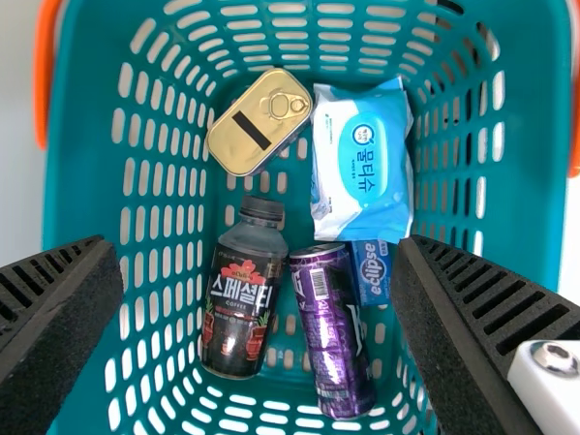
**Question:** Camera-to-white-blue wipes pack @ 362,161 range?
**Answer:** 331 mm.

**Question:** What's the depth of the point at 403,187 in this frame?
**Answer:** 325 mm.

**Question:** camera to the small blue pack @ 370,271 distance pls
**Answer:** 361 mm.

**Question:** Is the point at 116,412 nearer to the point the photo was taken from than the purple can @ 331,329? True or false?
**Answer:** True.

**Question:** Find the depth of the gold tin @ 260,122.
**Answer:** 337 mm.

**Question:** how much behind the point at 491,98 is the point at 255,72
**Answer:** 131 mm.

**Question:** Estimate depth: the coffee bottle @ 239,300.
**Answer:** 329 mm.

